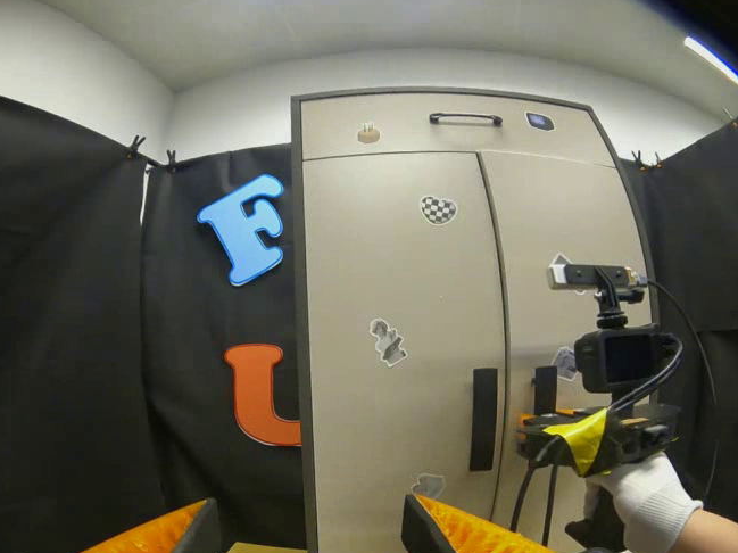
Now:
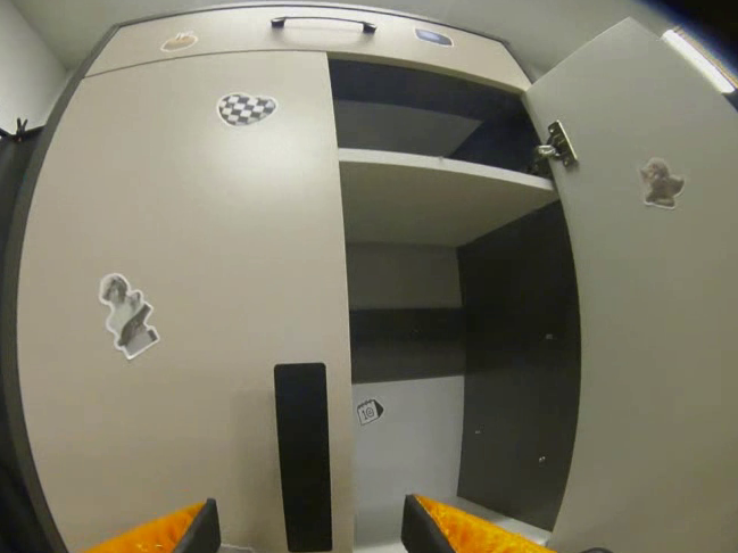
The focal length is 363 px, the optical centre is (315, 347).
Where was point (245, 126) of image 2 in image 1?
[441, 224]
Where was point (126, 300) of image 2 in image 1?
[387, 334]
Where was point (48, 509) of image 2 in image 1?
[313, 461]
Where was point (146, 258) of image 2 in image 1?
[397, 310]
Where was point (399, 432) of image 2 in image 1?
hidden
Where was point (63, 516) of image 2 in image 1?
[325, 464]
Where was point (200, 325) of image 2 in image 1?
[431, 348]
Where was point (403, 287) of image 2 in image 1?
hidden
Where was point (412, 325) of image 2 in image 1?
hidden
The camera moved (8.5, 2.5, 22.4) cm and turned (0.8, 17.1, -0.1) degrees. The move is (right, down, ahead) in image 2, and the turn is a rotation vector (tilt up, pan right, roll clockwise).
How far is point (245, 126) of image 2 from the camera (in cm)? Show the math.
Match in image 1: (441, 224)
Lens distortion: too large to triangulate
Depth ≈ 23.5 cm
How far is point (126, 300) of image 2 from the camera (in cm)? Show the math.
Match in image 1: (387, 334)
Lens distortion: too large to triangulate
Depth ≈ 22.4 cm
